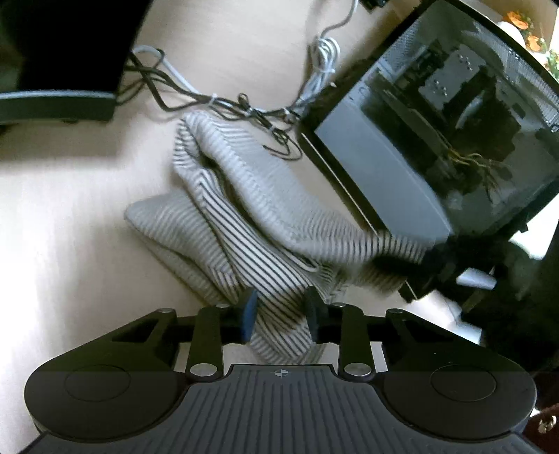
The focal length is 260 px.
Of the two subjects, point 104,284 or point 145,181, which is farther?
point 145,181

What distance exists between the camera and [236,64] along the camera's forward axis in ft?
1.079

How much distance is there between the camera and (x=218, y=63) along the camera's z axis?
0.312 meters

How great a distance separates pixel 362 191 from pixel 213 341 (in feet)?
1.201

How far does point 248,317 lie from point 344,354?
51 millimetres

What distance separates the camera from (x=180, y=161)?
16.3 cm

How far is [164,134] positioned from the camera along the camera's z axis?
26.6 centimetres

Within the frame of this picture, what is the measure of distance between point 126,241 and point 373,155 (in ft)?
1.160

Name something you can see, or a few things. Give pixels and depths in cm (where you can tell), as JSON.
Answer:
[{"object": "glass-sided computer case", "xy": [436, 139]}, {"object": "striped garment", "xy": [244, 216], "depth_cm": 15.6}]

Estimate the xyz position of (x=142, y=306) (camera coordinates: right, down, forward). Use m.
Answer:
(-0.094, 0.049, 0.152)

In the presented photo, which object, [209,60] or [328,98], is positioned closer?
[209,60]

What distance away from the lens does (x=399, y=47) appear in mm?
306

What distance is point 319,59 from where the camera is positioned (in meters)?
0.375

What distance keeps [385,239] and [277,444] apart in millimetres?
148

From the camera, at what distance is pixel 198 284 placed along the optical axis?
168mm

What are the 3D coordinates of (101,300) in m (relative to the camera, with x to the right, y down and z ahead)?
(-0.117, 0.044, 0.135)

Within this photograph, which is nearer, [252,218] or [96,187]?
[252,218]

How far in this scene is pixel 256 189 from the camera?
156 mm
